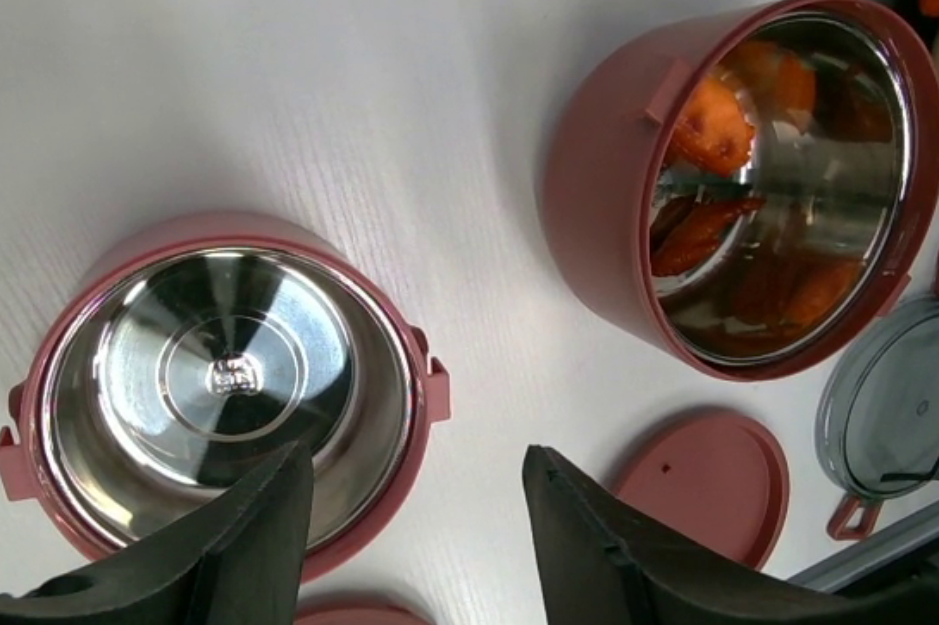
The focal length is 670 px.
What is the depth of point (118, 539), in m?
0.25
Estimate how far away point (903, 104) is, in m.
0.26
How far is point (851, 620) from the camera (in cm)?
4.2
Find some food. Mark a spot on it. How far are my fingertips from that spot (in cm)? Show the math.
Where the fingertips would meet: at (423, 460), depth ≈ 14.9 cm
Food: at (695, 238), depth ≈ 33.3 cm
Ahead = object depth - fingertip depth = 33.3 - 14.9 = 18.4 cm
Right of the fingertips ≈ 13.3 cm
Down from the fingertips ≈ -8.6 cm
Total distance = √(ahead² + right² + down²) = √(18.4² + 13.3² + (-8.6)²) = 24.3 cm
